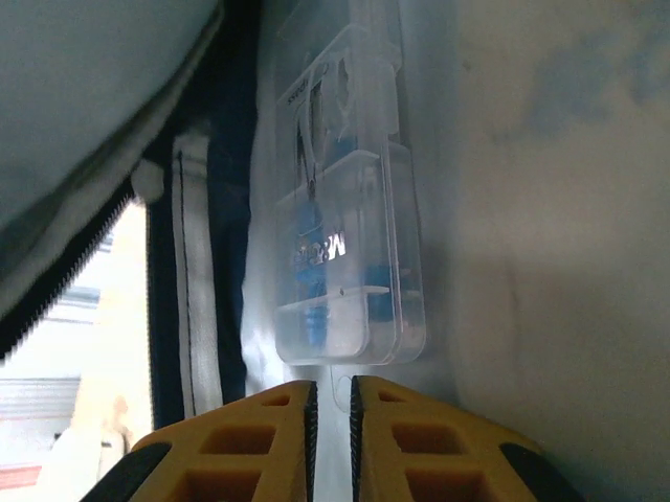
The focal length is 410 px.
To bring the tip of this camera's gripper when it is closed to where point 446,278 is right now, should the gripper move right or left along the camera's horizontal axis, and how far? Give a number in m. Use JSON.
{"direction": "right", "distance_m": 0.023}

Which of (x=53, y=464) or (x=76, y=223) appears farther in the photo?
(x=53, y=464)

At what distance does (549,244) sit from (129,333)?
367mm

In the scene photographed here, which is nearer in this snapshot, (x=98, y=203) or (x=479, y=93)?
(x=479, y=93)

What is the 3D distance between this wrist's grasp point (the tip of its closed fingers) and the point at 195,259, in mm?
70

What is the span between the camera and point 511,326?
74 mm

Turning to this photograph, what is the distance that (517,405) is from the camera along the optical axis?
0.232 feet

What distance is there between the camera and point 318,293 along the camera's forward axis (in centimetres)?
10.3

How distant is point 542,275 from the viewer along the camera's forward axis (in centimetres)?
7.0

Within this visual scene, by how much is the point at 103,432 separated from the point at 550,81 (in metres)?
0.356

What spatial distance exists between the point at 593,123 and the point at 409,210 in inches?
1.56

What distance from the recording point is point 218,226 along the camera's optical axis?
14.6 cm

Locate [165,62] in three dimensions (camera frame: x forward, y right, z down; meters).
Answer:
(0.127, -0.052, -0.058)

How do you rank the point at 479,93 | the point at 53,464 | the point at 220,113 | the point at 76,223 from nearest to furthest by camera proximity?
the point at 479,93 → the point at 76,223 → the point at 220,113 → the point at 53,464

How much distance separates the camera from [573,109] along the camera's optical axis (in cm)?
7.0

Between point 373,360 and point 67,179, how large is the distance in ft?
0.295

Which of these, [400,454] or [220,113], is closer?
[400,454]

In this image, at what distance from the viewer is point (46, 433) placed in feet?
1.663

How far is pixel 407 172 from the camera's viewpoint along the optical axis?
0.321 ft

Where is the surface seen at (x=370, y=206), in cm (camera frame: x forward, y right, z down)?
(9.4, 0.9, -1.0)

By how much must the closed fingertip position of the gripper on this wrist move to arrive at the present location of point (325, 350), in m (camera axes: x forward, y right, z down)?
(0.004, -0.002, -0.010)

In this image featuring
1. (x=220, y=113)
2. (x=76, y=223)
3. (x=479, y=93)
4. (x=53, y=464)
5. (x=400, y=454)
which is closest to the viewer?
(x=400, y=454)

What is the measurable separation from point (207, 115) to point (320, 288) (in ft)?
0.281

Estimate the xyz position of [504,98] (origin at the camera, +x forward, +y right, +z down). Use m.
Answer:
(0.081, 0.034, -0.030)

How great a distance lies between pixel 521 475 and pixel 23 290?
0.110 metres

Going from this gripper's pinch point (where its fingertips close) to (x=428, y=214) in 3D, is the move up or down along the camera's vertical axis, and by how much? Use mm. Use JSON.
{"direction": "up", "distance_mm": 41}

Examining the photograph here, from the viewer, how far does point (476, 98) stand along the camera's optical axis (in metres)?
0.086
